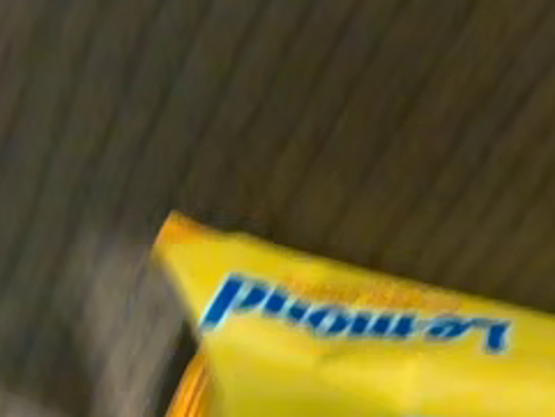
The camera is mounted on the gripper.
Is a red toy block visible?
no
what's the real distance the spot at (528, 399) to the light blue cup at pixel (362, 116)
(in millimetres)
I don't see the light blue cup anywhere in the frame.
